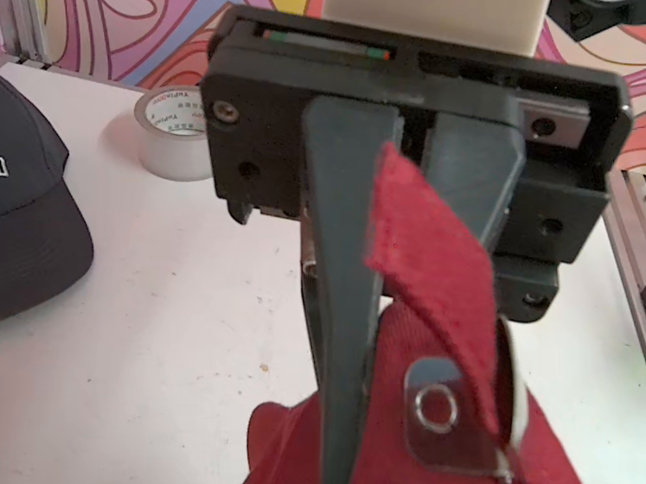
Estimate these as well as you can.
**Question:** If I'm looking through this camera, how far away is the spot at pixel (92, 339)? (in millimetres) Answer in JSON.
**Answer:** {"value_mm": 445}

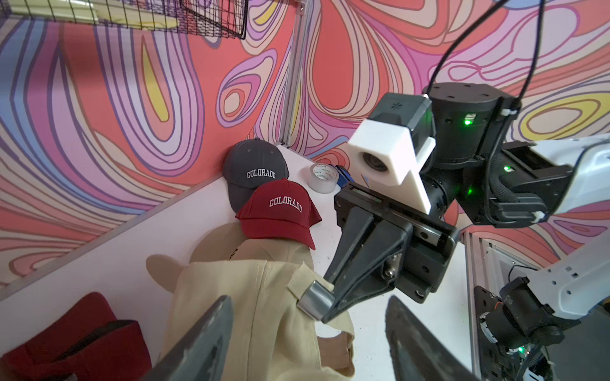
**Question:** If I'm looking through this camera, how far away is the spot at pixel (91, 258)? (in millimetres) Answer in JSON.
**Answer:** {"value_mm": 398}

